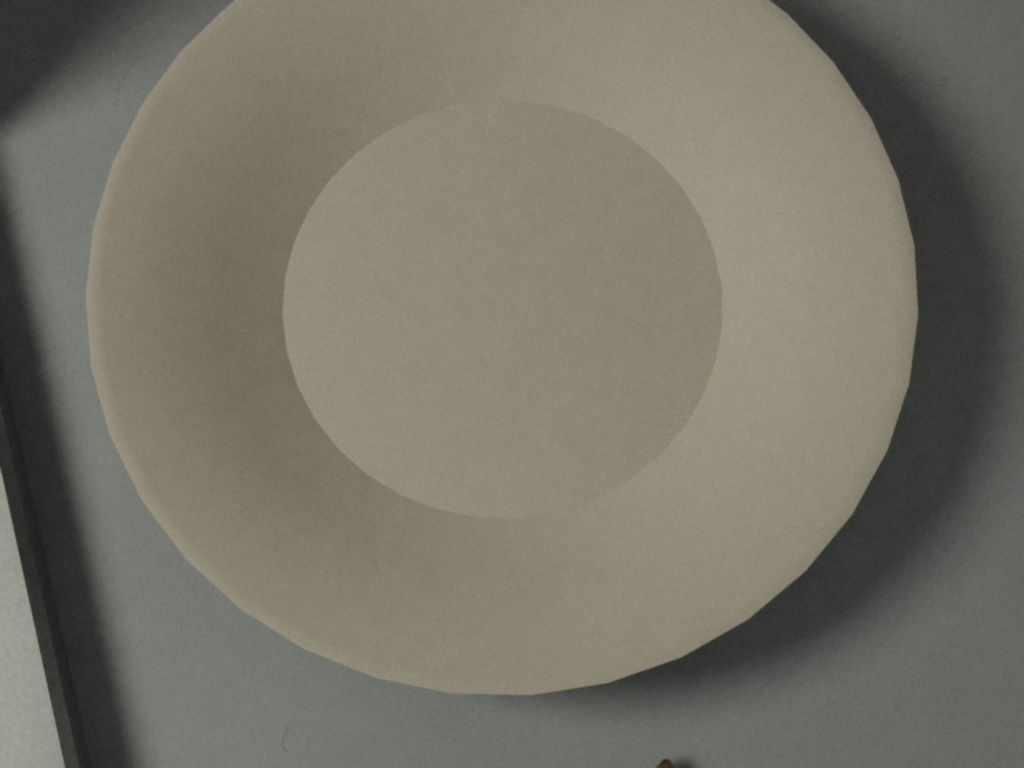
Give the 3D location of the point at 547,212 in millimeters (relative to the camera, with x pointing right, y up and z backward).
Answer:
(7, 36, -299)

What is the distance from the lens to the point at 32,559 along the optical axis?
274 millimetres

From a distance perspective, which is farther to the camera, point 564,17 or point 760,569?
point 564,17

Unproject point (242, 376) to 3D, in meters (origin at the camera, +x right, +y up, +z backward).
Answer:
(-0.054, 0.001, -0.285)

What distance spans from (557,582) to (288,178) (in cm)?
10.1

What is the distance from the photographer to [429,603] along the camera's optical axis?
267mm

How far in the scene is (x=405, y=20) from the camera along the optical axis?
30.1cm

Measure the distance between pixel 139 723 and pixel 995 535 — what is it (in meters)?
0.172

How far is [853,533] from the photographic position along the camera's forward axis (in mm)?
285

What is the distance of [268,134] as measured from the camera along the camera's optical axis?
29.6 centimetres

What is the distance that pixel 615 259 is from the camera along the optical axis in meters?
0.296

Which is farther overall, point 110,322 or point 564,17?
point 564,17

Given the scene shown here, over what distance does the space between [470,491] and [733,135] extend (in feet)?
0.300

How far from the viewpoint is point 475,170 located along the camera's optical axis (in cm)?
30.1

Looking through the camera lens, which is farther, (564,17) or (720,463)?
(564,17)

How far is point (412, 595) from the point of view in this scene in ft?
0.881

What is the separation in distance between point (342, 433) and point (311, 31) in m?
0.084
